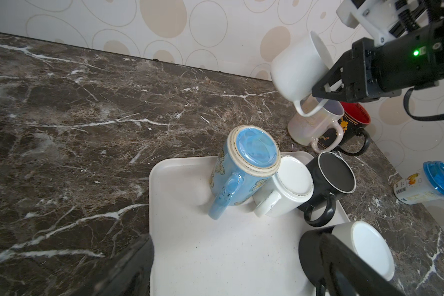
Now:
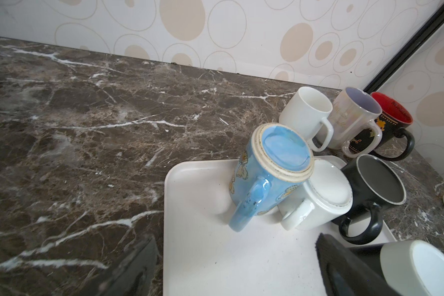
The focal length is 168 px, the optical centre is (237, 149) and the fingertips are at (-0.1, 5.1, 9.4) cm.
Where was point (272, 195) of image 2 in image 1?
[245, 188]
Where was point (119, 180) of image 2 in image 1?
[105, 177]
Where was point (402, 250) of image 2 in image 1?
[346, 229]
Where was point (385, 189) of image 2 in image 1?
[339, 181]
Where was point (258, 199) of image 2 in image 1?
[232, 192]
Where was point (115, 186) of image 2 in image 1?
[101, 182]
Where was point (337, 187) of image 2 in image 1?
[300, 180]
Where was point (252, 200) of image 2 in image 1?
[227, 192]
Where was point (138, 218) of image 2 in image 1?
[125, 211]
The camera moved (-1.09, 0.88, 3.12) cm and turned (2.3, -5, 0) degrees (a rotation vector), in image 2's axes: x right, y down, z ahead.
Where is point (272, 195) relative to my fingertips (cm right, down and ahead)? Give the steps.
Match in image 1: (245, 188)
Lens distortion: small
Without the rotation = (245, 188) rotated by (-2.3, 5, 0) degrees = (260, 196)
Parallax in x = 260 - 272 = -12 px
Pixels from centre = 260 - 237 = 23 px
Depth = (focal length · move right - pixels from centre · move ahead) / parallax = (168 · (-1.09) - 23 · 3.12) / (-12) = (-183.12 - 71.76) / (-12) = -254.88 / (-12) = 21.2 cm
Right of the camera ≈ 4.4 cm
Down from the camera ≈ 5.4 cm
Offset = (right, down, depth) - fingertips = (4.4, 5.4, 21.2) - (-0.1, 5.1, 9.4) = (4.5, 0.3, 11.8) cm
Would closing now pinch that exact spot? no
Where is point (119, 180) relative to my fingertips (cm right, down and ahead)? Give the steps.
Match in image 1: (105, 177)
Lens distortion: small
Without the rotation = (105, 177) rotated by (-2.3, 5, 0) degrees = (126, 182)
Parallax in x = 126 - 119 = 7 px, too small to triangulate
Estimated depth ≈ 24.0 cm
Right of the camera ≈ -16.9 cm
Down from the camera ≈ 4.1 cm
Offset = (right, down, depth) - fingertips = (-16.9, 4.1, 24.0) - (-0.1, 5.1, 9.4) = (-16.8, -1.0, 14.6) cm
Would closing now pinch that exact spot? no
